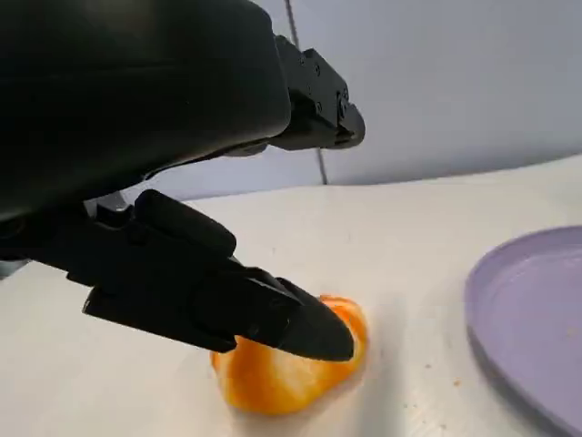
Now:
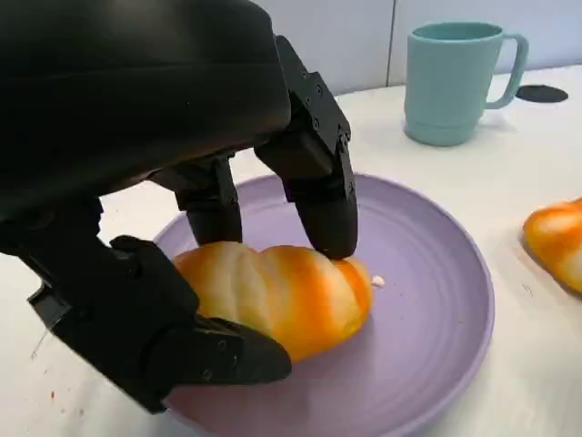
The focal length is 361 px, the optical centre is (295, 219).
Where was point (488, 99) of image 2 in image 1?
out of view
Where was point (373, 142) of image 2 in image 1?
out of view
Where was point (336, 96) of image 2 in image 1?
[570, 165]
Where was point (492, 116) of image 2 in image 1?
out of view
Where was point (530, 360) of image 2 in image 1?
out of view
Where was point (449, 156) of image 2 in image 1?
out of view
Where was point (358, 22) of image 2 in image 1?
out of view
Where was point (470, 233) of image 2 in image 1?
out of view
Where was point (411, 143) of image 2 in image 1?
out of view
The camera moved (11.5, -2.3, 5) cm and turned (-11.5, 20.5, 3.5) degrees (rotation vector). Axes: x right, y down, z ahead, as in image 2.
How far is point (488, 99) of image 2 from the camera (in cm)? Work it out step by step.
In image 1: out of view, so can't triangulate
Estimated depth ≈ 43.7 cm
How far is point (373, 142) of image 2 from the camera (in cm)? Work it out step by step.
In image 1: out of view, so can't triangulate
Estimated depth ≈ 37.2 cm
